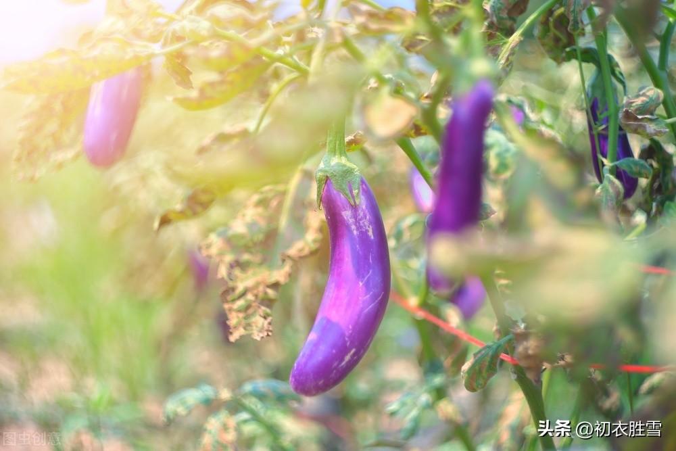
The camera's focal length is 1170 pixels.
Prompt: Not the length, the width: how wide is the pink eggplant located at (346,292)? Report lengths in inches. Reply in plain English.
Response: The pink eggplant located at (346,292): about 1.9 inches.

Prompt: How big is the green calyx located at (338,167) along its longest side? Report lengths in inches. Reply in plain English.
Response: It measures roughly 2.6 inches.

Prompt: Before the grasp: does the green calyx located at (338,167) fit within a 0.5 inches grip aperture? (yes/no)
Response: No.

